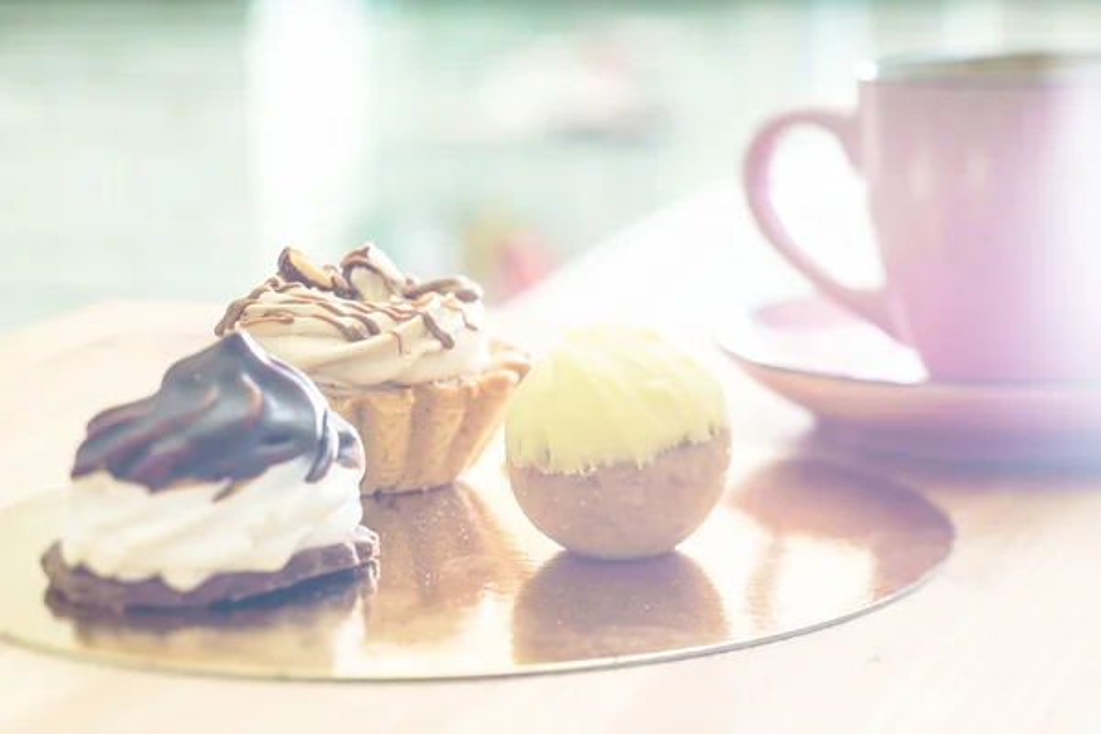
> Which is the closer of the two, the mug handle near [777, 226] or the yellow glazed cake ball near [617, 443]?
The yellow glazed cake ball is closest.
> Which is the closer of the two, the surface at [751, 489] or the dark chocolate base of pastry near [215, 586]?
The dark chocolate base of pastry near [215, 586] is closest.
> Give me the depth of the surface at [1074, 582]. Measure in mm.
520mm or so.
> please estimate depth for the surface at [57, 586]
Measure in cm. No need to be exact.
48cm or so.
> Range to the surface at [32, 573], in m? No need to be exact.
It's about 0.49m away.
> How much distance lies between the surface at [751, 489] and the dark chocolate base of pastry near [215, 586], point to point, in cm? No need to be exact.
Estimated: 14cm.
